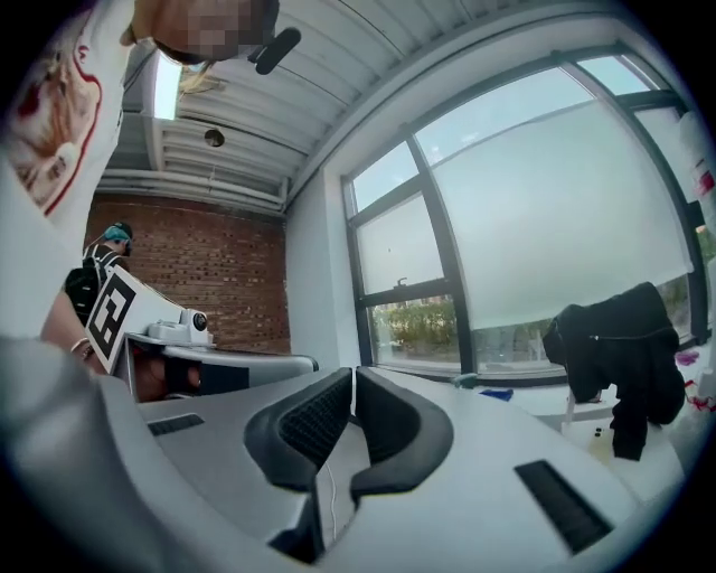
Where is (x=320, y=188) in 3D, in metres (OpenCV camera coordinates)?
(-0.401, -1.094, 1.827)

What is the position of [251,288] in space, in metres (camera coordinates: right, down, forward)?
(-1.365, 0.089, 2.032)

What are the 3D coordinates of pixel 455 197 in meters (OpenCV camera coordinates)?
(0.751, -0.623, 1.072)

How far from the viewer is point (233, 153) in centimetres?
154.6

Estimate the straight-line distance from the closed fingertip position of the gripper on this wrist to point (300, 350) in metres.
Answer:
2.143

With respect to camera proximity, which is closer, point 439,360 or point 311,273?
point 439,360

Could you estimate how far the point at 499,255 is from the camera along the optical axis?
86.5 centimetres

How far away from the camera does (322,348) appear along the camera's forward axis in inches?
63.53

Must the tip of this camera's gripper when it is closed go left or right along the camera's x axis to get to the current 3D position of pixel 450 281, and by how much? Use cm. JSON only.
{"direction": "right", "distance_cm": 65.1}

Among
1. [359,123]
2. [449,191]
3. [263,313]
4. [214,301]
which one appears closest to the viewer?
[449,191]

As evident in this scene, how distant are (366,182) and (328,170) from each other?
53.1 centimetres

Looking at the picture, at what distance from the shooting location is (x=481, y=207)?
942 mm

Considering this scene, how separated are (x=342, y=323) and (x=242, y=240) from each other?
1.815 metres

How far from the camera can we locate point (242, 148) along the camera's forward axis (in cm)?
151.6

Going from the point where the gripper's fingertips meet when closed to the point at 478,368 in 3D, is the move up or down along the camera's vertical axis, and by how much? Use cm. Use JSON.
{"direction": "down", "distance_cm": 52.1}

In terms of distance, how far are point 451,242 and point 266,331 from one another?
227.1 centimetres

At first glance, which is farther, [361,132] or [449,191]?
[361,132]

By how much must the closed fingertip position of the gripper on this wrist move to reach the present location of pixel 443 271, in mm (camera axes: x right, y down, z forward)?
(617, -122, 975)

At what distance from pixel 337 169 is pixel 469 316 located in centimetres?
206.4

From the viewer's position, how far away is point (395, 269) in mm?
1413

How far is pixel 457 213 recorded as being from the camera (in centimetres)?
107.1

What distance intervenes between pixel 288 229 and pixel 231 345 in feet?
5.925

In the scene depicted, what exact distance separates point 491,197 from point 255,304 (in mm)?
2644

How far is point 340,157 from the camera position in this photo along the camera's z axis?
1.682 m

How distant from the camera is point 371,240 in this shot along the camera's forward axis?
1625 mm

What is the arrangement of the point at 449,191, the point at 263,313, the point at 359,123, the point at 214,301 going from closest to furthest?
1. the point at 449,191
2. the point at 359,123
3. the point at 214,301
4. the point at 263,313

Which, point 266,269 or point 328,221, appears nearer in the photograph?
point 328,221
